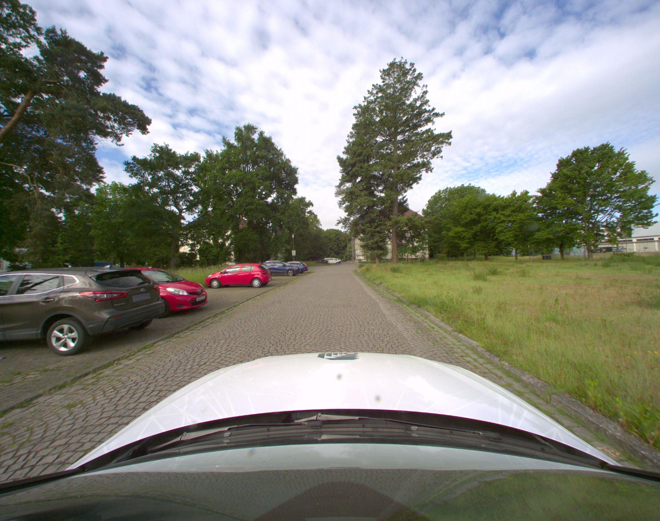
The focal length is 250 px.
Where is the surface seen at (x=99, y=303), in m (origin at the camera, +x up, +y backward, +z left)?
(-0.82, -4.60, 4.37)

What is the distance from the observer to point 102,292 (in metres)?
4.63

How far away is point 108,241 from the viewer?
1824 inches

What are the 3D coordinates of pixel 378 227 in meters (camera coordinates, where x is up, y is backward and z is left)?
(4.56, -36.32, -6.45)

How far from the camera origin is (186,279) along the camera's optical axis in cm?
878

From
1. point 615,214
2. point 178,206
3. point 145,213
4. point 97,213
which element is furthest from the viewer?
point 97,213

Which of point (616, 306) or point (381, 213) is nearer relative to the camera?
point (616, 306)

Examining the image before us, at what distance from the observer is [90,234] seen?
41016mm

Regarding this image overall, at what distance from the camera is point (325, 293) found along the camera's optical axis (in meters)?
10.6

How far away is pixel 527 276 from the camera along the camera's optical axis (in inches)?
538

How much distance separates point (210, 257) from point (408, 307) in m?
60.9

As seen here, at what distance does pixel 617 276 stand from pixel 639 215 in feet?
55.2

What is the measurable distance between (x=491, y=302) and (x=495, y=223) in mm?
33962

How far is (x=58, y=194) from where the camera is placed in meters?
20.9

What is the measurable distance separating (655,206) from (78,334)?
35.1 meters

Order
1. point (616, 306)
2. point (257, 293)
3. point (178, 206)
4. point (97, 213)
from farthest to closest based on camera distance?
point (97, 213) → point (178, 206) → point (257, 293) → point (616, 306)

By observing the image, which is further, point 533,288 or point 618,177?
point 618,177

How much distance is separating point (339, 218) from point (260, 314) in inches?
1420

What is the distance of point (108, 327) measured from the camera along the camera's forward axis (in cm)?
464

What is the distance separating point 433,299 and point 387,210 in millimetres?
33736

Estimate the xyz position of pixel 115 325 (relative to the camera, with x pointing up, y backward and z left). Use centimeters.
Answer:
(-124, -470, 418)

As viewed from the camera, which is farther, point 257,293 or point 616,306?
point 257,293

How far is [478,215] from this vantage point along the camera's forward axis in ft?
123
